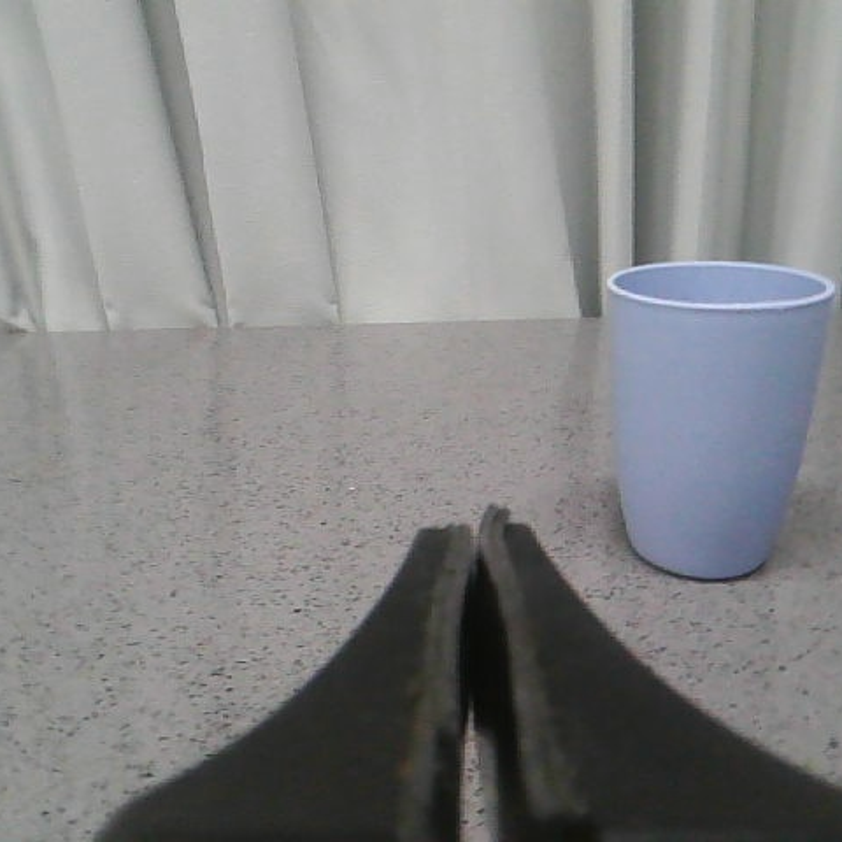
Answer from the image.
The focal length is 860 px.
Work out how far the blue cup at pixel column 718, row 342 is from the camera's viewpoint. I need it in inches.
The depth is 11 in.
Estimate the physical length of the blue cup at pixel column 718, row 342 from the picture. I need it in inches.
Around 5 in long.
